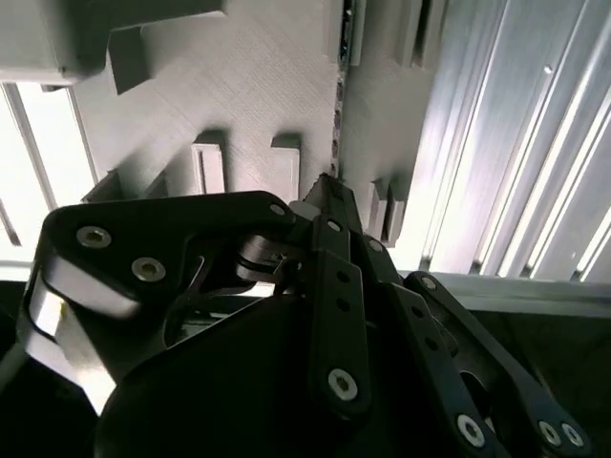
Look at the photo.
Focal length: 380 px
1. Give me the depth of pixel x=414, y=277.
Somewhere near 4.9 inches.
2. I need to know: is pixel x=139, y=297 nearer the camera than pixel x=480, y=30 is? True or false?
True.
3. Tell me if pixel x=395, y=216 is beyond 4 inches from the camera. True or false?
True.
